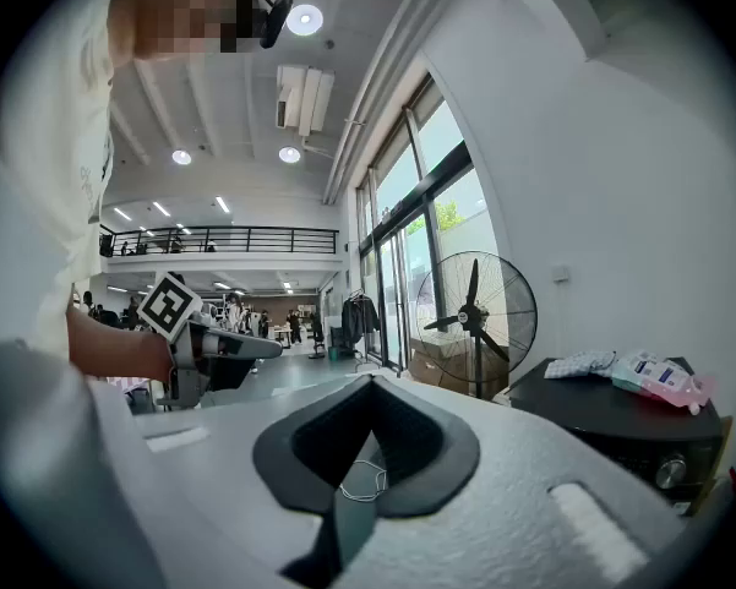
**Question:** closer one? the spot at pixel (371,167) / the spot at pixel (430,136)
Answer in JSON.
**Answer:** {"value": "spot at pixel (430,136)"}

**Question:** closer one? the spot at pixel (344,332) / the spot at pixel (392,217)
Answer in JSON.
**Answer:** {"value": "spot at pixel (392,217)"}

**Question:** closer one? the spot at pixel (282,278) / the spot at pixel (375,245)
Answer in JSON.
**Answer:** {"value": "spot at pixel (375,245)"}

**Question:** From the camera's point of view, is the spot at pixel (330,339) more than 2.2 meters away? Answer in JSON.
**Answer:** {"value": true}

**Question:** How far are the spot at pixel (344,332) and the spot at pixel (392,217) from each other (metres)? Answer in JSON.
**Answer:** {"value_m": 2.23}

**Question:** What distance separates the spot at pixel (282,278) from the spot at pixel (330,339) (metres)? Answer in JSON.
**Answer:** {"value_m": 2.33}

